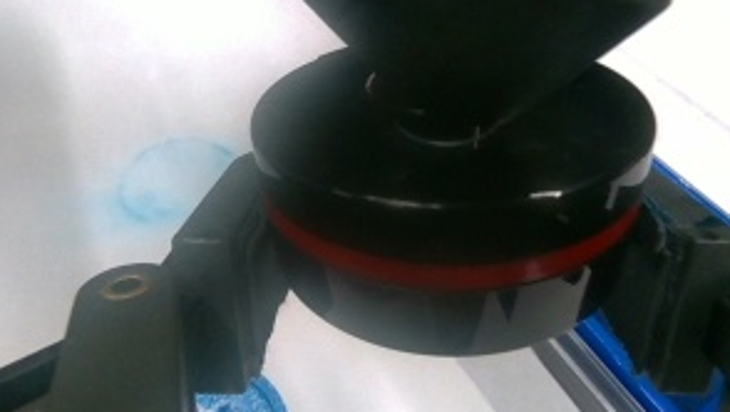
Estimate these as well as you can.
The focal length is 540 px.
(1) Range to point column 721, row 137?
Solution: About 24.7 cm.
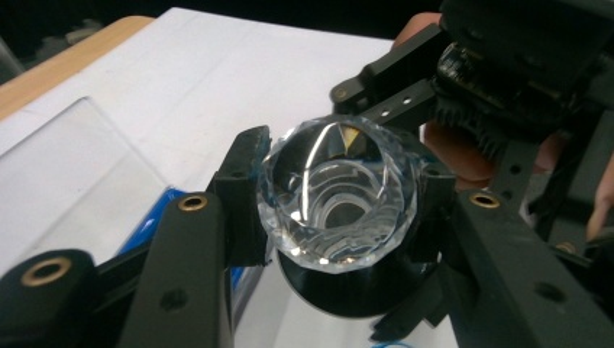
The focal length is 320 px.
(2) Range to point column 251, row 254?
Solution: About 8.5 cm.
